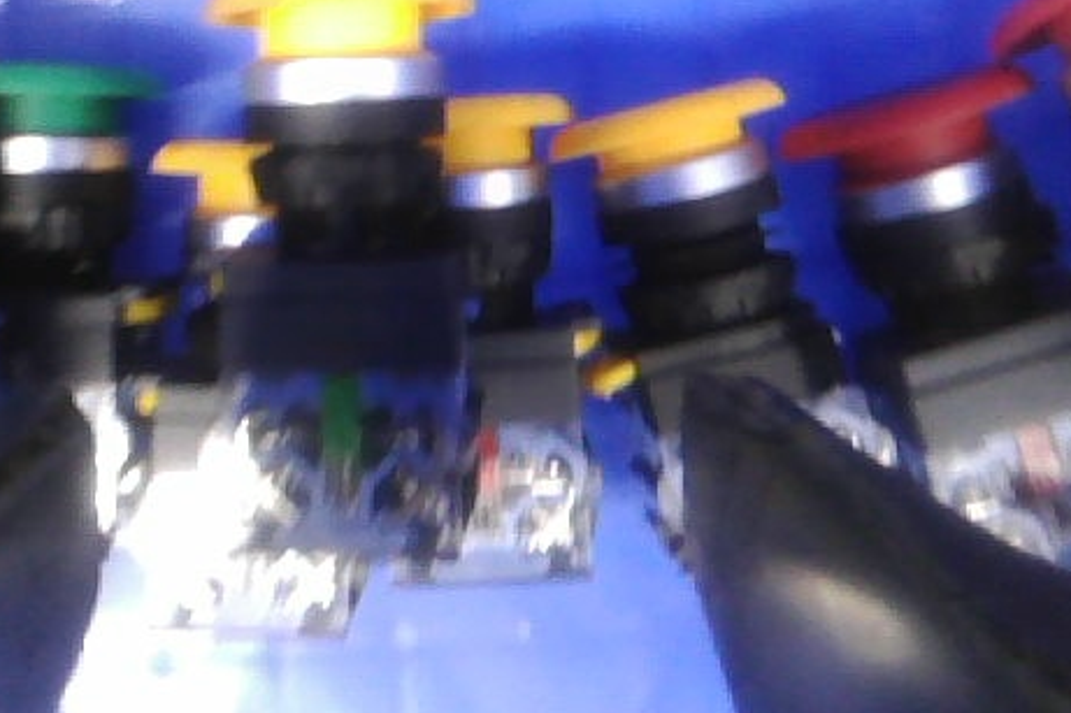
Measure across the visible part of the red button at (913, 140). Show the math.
Actual size ~ 1.2 cm
Edge pixels: (900, 94), (922, 172)
Size in the image = sqrt((922 - 900)**2 + (172 - 94)**2) = 81 px
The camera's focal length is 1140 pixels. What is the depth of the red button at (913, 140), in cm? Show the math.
Depth = focal length * actual size / size in the image = 1140 * 1.2 / 81 = 16.9 cm
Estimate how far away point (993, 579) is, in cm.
7.5
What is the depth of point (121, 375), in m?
0.188
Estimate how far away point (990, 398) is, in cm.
17.4
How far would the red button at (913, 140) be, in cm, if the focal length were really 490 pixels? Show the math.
Depth = focal length * actual size / size in the image = 490 * 1.2 / 81 = 7.3 cm
